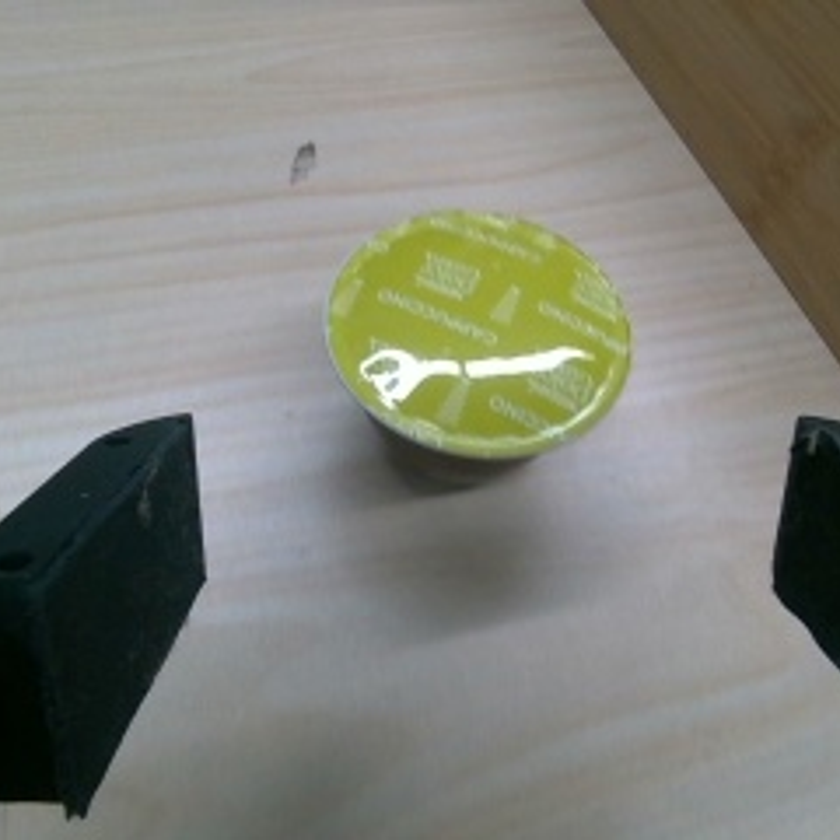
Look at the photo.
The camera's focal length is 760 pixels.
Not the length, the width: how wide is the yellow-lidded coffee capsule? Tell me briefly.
The breadth of the yellow-lidded coffee capsule is about 4.8 cm.
